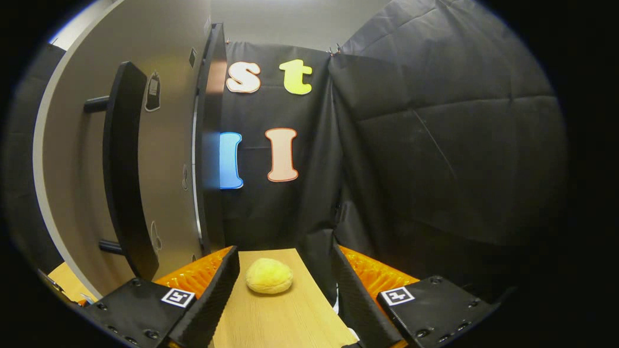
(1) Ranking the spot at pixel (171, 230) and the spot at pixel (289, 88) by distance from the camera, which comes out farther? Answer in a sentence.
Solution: That would be the spot at pixel (289, 88).
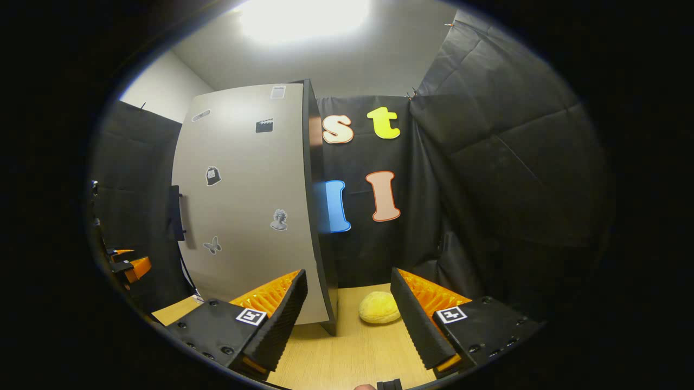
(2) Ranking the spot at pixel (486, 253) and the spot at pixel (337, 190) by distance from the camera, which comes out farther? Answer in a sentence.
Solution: That would be the spot at pixel (337, 190).
